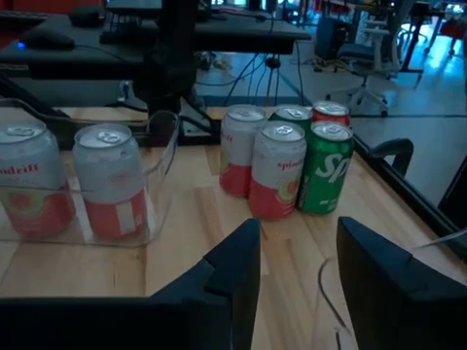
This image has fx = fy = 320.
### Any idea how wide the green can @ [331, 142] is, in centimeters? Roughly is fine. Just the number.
6

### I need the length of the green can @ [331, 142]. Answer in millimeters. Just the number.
126

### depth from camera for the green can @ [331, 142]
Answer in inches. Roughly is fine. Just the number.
15

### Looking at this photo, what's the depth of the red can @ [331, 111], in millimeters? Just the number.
462

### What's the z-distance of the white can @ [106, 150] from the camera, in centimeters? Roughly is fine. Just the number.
31

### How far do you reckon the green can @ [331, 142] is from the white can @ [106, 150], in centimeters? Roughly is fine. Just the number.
25

